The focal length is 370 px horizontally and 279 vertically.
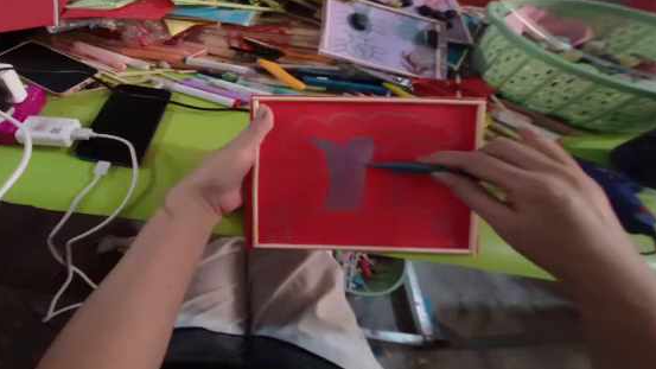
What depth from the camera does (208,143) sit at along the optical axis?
406 millimetres

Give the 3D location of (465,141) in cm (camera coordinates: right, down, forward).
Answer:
(11.2, -5.4, 38.7)

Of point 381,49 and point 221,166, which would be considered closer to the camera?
point 221,166

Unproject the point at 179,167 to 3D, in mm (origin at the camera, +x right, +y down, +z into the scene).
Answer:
(-149, -19, 373)

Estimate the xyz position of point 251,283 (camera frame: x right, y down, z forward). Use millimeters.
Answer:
(-124, 203, 642)

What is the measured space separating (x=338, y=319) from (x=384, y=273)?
2.419ft

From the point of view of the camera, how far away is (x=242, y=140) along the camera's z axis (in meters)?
0.316

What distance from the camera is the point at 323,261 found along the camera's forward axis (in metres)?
0.655

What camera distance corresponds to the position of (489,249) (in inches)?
17.11

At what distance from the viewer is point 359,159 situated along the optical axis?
376mm

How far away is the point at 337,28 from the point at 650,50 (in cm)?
50.6

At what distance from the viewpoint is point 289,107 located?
33.9 centimetres

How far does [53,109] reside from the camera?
1.139 feet

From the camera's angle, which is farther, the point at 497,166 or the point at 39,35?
the point at 39,35

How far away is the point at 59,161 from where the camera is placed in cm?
32.1

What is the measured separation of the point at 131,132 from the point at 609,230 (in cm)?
38.8

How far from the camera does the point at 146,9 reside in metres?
0.390

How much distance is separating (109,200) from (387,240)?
0.867 feet

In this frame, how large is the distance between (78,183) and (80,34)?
326 millimetres

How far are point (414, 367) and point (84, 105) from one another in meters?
1.214
